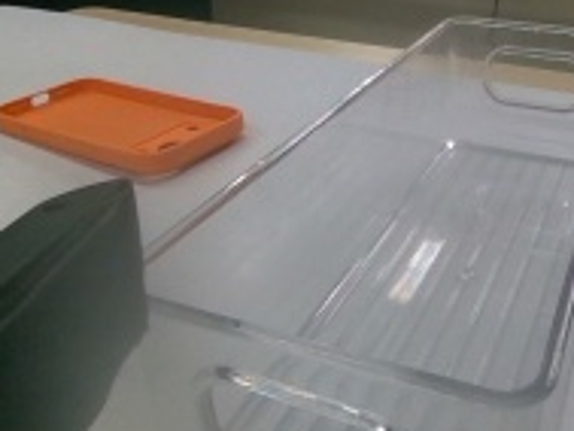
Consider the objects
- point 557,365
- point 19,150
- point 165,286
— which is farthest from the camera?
point 19,150

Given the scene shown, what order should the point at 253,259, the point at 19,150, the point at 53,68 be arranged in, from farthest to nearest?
the point at 53,68 > the point at 19,150 > the point at 253,259

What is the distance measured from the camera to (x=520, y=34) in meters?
0.32

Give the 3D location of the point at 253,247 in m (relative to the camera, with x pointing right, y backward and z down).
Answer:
(-0.009, -0.206, 0.009)

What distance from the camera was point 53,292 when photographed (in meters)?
0.07

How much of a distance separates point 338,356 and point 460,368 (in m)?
0.11

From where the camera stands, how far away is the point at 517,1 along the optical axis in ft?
4.77

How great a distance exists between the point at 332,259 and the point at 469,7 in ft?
4.67

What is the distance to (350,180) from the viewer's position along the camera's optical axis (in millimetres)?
258

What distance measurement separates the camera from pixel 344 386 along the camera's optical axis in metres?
0.13

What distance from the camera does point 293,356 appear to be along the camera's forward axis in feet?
0.45

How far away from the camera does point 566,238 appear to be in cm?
27.8

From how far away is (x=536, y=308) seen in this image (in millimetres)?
243

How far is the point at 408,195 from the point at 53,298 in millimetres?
264

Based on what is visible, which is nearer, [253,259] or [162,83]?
[253,259]

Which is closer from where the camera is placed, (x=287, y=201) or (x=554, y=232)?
(x=287, y=201)

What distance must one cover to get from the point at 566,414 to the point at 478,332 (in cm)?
4.4

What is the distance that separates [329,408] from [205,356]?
32 millimetres

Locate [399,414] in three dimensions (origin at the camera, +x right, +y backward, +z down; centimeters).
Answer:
(2.2, -13.0, 3.9)

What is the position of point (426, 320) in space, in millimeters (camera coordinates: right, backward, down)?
(53, -246, 39)

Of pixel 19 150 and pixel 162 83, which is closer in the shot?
pixel 19 150

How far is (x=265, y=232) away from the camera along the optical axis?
211mm

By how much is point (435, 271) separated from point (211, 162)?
154 mm
